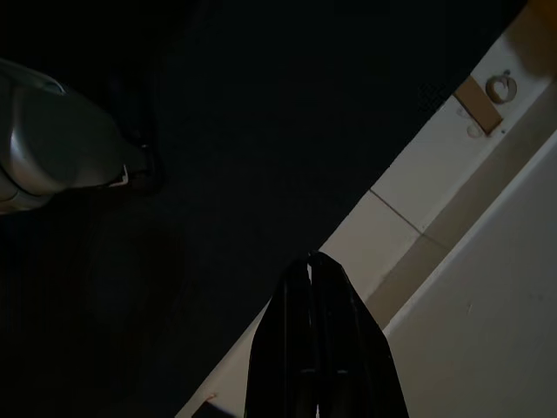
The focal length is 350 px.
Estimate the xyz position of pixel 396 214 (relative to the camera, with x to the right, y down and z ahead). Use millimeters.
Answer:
(233, 25, 681)

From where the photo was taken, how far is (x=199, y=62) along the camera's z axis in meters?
0.564

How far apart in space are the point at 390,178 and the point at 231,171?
0.300m

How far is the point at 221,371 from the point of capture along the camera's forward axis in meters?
0.708

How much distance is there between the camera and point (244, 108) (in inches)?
23.17

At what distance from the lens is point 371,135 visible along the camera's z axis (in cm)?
63.1

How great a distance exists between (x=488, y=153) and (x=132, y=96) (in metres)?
0.664

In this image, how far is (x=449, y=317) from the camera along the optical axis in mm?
564

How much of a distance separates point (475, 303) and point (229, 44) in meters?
0.572

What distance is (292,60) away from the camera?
0.583 m

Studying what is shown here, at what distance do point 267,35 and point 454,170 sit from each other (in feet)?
1.424

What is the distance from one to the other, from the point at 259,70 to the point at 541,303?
0.543 m

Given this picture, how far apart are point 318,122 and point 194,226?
0.944 ft

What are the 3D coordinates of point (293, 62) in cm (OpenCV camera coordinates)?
(2.6, -23.5, 58.4)

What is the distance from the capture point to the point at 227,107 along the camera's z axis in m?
0.584

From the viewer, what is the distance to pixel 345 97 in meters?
0.608

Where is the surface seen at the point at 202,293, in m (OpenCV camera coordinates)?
(-0.144, 0.172, 0.657)

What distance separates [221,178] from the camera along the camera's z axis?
2.000 feet
